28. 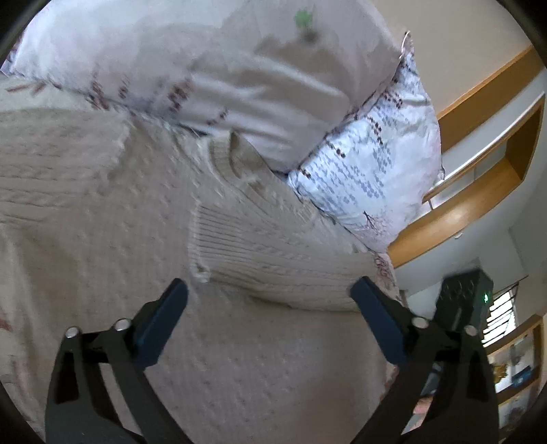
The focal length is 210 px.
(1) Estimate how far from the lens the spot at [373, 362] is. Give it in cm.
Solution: 26.1 cm
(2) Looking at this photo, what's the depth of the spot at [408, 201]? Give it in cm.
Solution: 42.5 cm
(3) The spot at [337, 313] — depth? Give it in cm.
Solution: 26.4 cm
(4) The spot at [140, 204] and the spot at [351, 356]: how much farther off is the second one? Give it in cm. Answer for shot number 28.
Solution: 8.8 cm
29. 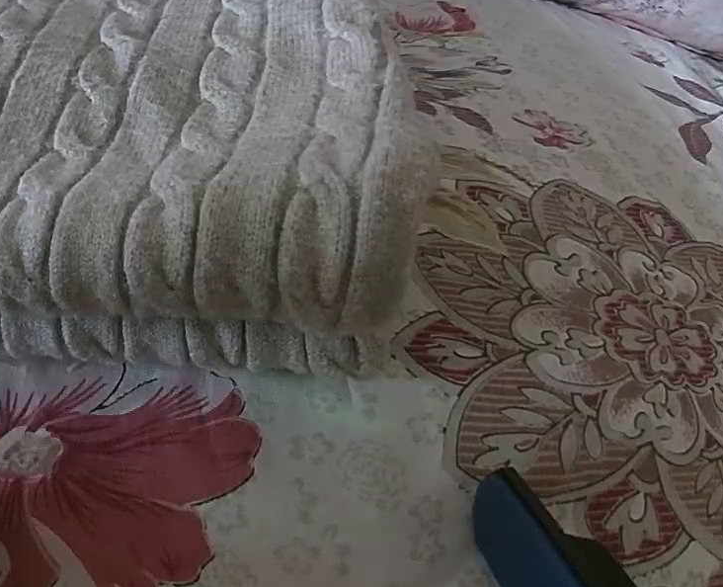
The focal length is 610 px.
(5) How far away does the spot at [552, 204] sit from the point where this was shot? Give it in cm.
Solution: 18.7 cm
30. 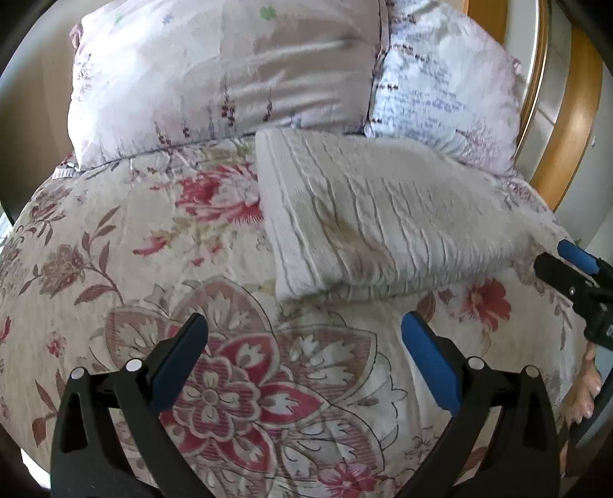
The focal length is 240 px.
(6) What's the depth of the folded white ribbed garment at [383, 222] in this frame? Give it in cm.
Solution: 14.5 cm
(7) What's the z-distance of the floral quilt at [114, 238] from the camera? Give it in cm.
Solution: 17.2 cm
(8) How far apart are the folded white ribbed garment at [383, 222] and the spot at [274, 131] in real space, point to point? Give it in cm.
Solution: 15.9 cm
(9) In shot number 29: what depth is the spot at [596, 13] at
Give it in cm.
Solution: 32.1 cm
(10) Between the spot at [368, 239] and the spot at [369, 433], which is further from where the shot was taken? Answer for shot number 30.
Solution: the spot at [368, 239]
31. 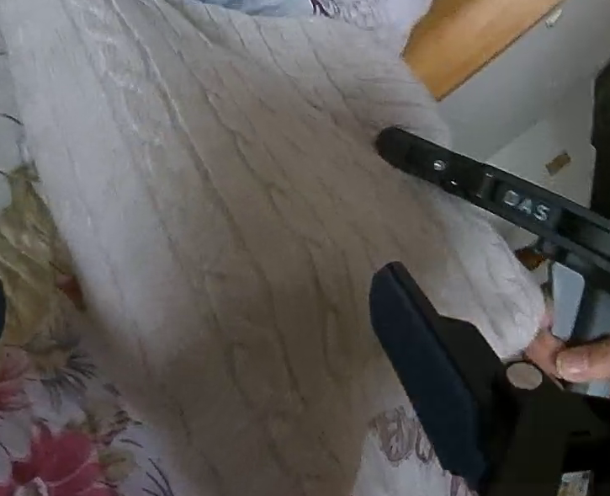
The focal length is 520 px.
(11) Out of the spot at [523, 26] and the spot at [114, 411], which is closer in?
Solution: the spot at [114, 411]
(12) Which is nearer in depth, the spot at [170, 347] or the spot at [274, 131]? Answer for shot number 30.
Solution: the spot at [170, 347]
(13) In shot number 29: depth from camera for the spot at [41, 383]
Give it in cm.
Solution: 11.6 cm
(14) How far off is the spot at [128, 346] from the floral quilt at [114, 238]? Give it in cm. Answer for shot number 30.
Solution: 11.8 cm
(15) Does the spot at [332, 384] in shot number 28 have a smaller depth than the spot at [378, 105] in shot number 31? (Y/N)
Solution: Y
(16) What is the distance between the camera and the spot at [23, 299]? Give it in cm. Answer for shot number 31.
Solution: 13.0 cm
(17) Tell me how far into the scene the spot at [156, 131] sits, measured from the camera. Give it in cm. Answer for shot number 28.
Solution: 18.7 cm
